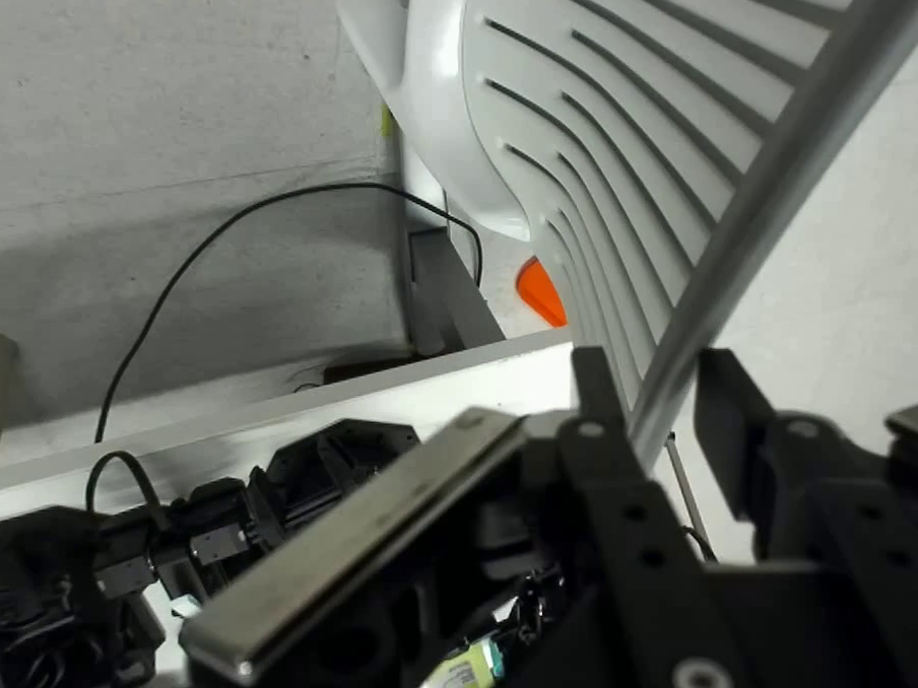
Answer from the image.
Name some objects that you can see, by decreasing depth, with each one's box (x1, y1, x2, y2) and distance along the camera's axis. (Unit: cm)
1. orange plastic object: [516, 258, 568, 328]; 146.9 cm
2. gray metal frame: [406, 228, 505, 355]; 106.2 cm

